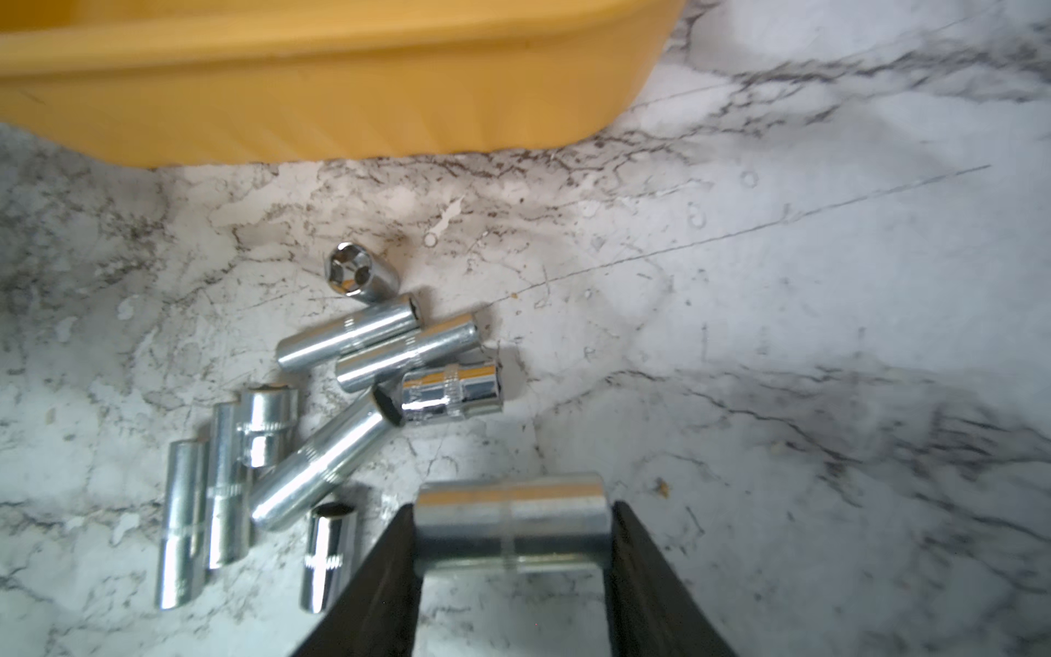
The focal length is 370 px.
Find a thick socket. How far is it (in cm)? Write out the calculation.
Pixel: (348, 439)
Endpoints: (306, 443), (341, 483)
Size in pixels = sqrt((341 - 306)**2 + (483 - 443)**2) = 53 px
Real size ~ 1.6 cm
Distance = focal length * real size / size in pixels = 370 * 1.6 / 53 = 11.2 cm
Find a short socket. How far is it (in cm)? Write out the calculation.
Pixel: (267, 404)
Endpoints: (268, 386), (268, 466)
Size in pixels = 466 - 386 = 80 px
Real size ~ 2.4 cm
Distance = focal length * real size / size in pixels = 370 * 2.4 / 80 = 11.1 cm
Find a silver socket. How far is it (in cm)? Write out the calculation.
Pixel: (381, 322)
Endpoints: (277, 360), (418, 308)
Size in pixels = sqrt((418 - 277)**2 + (360 - 308)**2) = 150 px
Real size ~ 5.2 cm
Distance = focal length * real size / size in pixels = 370 * 5.2 / 150 = 12.8 cm
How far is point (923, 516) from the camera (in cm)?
11.1
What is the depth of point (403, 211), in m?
0.135
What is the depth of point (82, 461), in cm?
13.2
